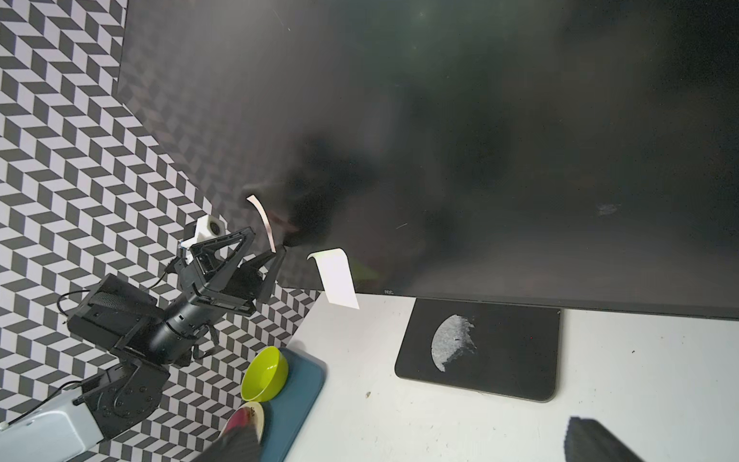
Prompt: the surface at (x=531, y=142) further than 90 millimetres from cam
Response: Yes.

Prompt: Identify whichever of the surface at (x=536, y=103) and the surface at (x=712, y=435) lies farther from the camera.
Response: The surface at (x=712, y=435).

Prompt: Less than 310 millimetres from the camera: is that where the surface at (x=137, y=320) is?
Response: No.

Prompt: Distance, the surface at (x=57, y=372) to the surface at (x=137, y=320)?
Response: ~332 millimetres.

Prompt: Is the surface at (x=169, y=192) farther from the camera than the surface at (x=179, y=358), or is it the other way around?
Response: The surface at (x=169, y=192).

